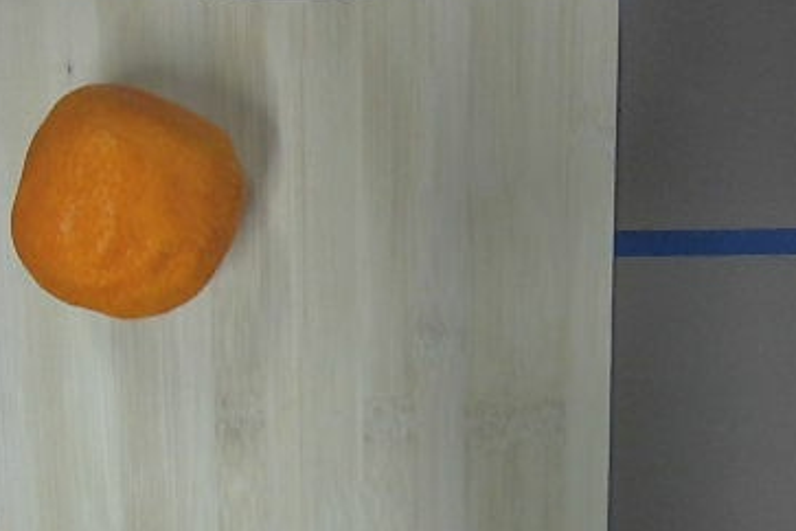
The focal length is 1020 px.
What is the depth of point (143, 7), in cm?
36.8
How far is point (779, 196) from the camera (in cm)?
38.5
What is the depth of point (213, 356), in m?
0.391
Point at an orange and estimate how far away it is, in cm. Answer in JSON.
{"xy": [132, 189], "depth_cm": 30.6}
